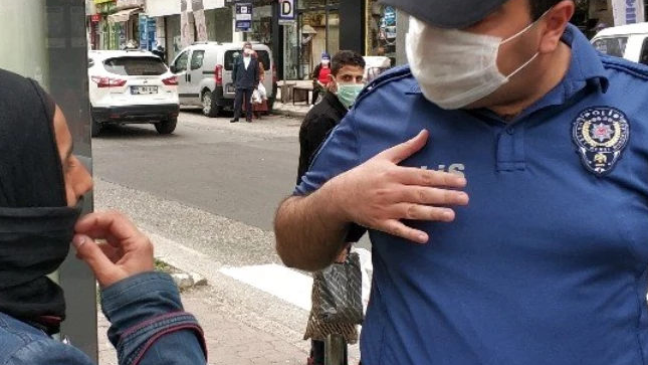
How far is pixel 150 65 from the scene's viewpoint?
18979 millimetres

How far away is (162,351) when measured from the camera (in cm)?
144

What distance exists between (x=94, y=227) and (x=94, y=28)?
46712 mm

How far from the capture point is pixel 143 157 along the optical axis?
16.1 m

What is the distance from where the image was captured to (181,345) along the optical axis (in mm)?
1457

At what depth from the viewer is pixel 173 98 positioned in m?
19.2

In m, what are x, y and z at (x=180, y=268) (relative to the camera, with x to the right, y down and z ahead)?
(-1.18, 0.71, 7.98)

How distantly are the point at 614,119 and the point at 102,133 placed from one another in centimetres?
1856

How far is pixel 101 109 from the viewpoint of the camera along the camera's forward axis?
18.4 meters

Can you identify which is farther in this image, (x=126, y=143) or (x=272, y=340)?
(x=126, y=143)

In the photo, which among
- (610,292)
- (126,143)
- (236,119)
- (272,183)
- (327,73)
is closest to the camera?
(610,292)

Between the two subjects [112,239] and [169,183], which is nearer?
[112,239]

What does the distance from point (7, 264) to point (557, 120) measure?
3.45 feet

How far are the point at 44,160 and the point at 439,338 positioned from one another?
82 centimetres

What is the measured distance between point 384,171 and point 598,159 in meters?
0.38

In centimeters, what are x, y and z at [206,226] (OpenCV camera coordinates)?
(-124, 47, 1025)

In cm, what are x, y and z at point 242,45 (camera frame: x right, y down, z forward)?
(-192, -322, 2303)

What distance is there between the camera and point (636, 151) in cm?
183

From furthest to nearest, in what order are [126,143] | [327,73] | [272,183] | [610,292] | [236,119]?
[236,119] > [126,143] > [272,183] > [327,73] > [610,292]

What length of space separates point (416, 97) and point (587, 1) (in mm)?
17771

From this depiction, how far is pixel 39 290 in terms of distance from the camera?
139cm

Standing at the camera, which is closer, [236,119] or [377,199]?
[377,199]

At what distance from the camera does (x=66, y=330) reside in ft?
9.38
